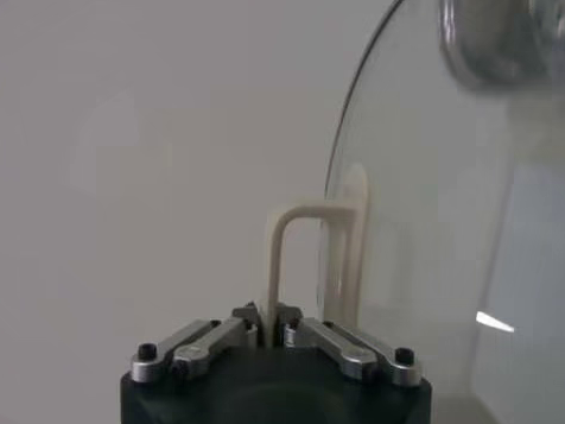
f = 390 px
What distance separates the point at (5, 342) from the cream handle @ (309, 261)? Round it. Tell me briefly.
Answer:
Looks like 54 centimeters.
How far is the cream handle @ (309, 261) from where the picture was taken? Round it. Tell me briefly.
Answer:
About 60 centimeters.
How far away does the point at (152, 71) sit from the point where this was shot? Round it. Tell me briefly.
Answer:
56 centimeters.
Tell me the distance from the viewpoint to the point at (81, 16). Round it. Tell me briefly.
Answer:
About 56 centimeters from the camera.
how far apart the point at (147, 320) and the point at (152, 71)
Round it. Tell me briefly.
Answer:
Around 38 centimeters, point to point.
